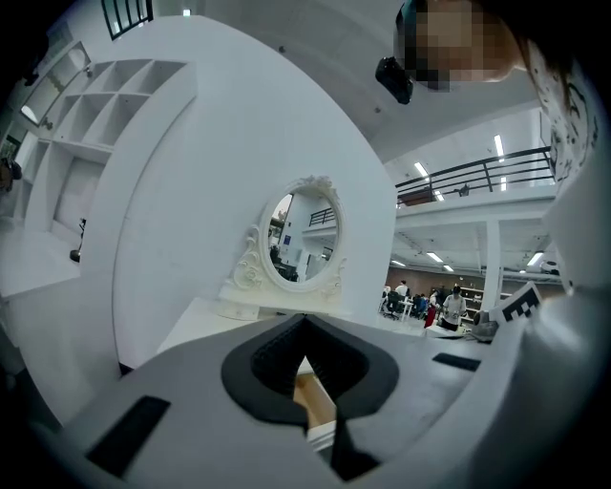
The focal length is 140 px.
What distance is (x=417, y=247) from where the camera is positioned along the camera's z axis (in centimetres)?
425.6

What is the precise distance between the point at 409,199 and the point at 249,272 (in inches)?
171.21

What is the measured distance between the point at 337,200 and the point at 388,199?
70.8 cm

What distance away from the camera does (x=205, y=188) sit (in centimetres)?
61.6

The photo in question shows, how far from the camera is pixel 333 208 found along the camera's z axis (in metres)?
0.917

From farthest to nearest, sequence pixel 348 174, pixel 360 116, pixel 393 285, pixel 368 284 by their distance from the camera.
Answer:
pixel 393 285, pixel 360 116, pixel 368 284, pixel 348 174

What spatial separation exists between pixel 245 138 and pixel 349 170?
2.465ft

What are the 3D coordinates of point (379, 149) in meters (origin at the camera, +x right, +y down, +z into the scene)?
(2.504, -3.223, 4.027)

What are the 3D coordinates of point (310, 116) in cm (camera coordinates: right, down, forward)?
(4.2, -94.5, 85.8)

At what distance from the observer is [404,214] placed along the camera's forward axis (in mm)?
3148

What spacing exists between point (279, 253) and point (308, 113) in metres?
1.044

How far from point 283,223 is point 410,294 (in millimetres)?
7262

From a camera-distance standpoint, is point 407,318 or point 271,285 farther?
point 407,318

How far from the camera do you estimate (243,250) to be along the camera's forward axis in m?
0.692

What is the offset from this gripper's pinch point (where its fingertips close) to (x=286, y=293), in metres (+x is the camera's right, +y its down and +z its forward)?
(-0.106, 0.211, 0.645)

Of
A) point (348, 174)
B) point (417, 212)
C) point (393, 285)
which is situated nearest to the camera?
point (348, 174)

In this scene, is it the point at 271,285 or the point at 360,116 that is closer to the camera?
the point at 271,285

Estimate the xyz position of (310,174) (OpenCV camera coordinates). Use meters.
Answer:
(0.036, -0.445, 0.853)

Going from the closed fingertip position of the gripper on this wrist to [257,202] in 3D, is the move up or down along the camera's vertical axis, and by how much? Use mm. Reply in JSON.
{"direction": "up", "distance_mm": 276}

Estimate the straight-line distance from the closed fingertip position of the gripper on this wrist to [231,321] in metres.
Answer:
0.568

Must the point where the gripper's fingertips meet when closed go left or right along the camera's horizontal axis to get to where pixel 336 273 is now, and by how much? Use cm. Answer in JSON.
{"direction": "right", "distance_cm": 19.2}

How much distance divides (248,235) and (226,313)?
37.5 centimetres

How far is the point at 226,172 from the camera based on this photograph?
65.5 centimetres

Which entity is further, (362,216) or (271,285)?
(362,216)

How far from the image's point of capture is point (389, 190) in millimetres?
1263

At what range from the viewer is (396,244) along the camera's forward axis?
14.420ft

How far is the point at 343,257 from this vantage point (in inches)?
36.09
